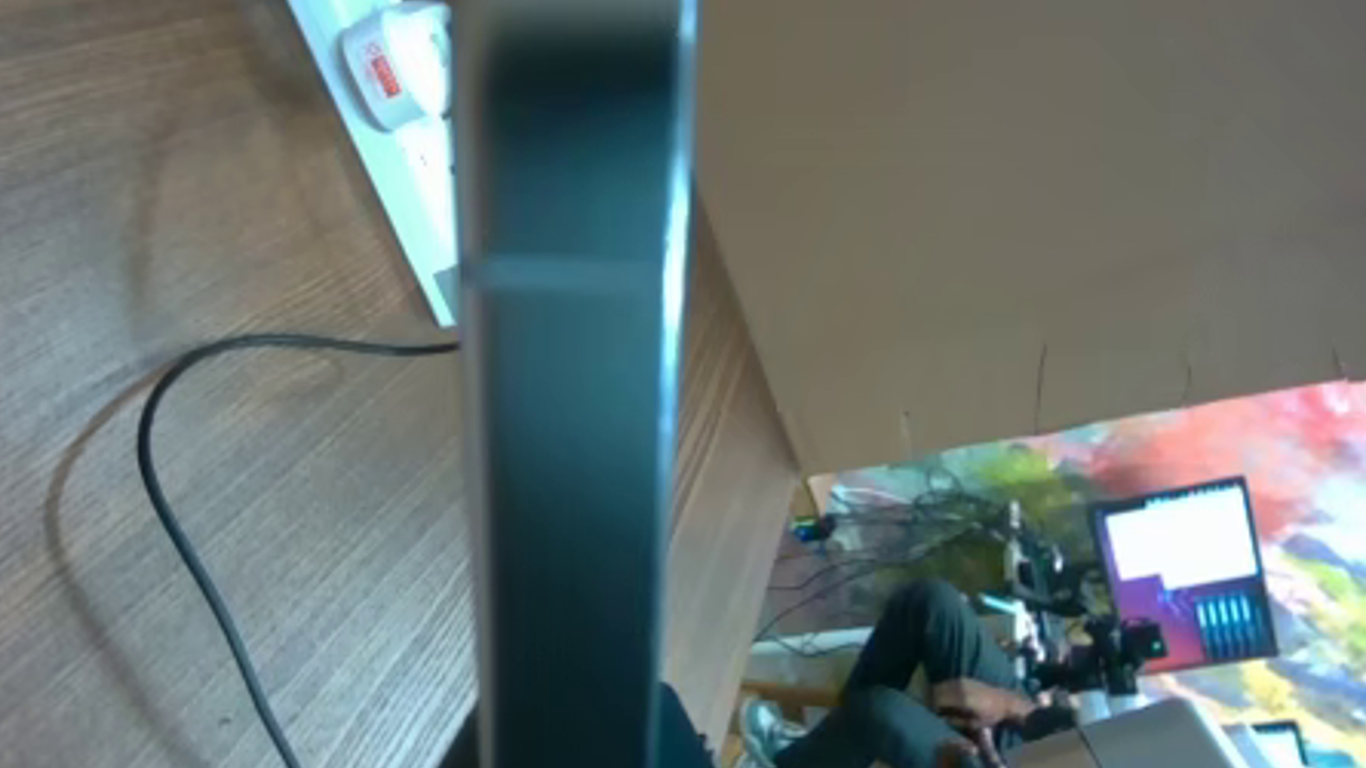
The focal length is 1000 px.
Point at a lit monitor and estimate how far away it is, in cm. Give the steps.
Position in the image: (1180, 560)
Edges: (1167, 489), (1200, 664)
Size in the image = √((1200 − 1167)² + (664 − 489)²) = 178 px
True size ≈ 42.2 cm
Distance = focal length × true size ÷ size in the image = 1000 × 42.2 ÷ 178 = 237.1 cm
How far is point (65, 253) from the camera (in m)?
0.327
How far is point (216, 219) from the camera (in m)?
0.387
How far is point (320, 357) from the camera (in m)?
0.423
